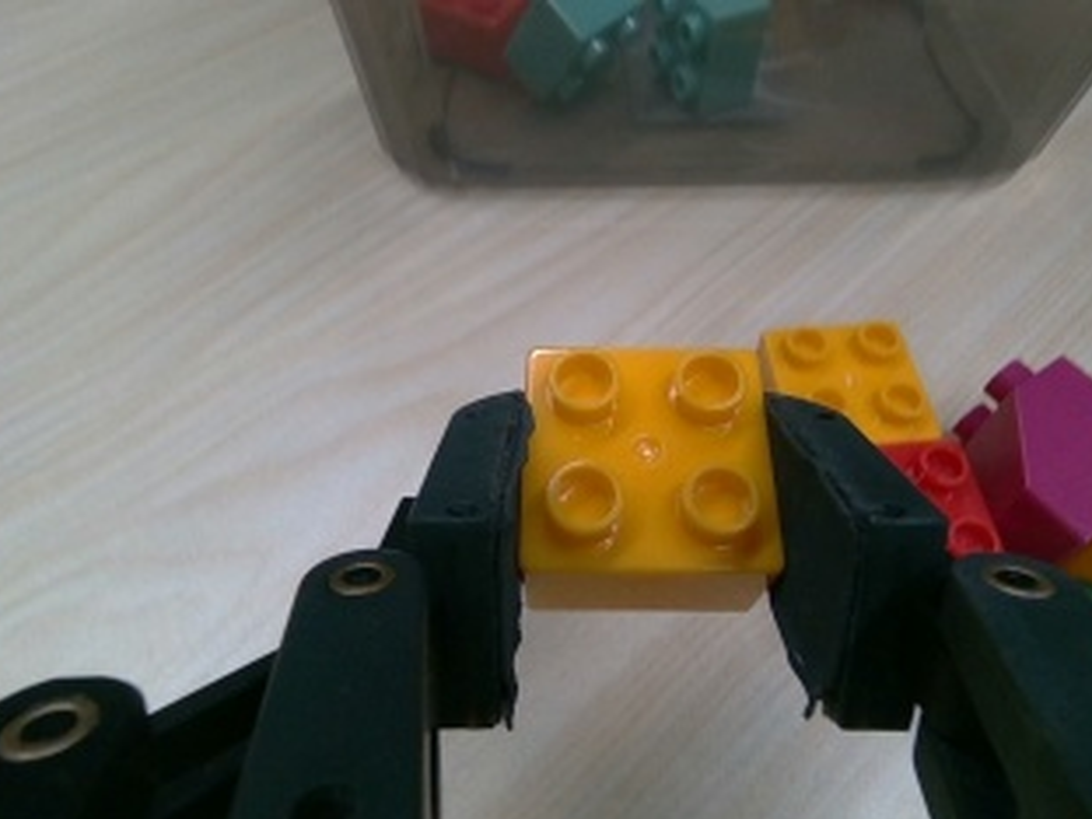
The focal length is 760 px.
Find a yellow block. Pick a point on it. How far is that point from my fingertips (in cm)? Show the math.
Where the fingertips would meet: pixel (642, 471), depth ~ 11.4 cm
Yellow block: pixel (645, 481), depth ~ 9.6 cm
Ahead = object depth - fingertip depth = 9.6 - 11.4 = -1.8 cm
Right of the fingertips ~ -0.1 cm
Down from the fingertips ~ 0.0 cm
Straight-line distance = sqrt(ahead**2 + right**2 + down**2) = sqrt((-1.8)**2 + (-0.1)**2 + 0.0**2) = 1.8 cm
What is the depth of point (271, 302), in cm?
20.3
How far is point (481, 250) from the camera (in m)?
0.21
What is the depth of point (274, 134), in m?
0.24
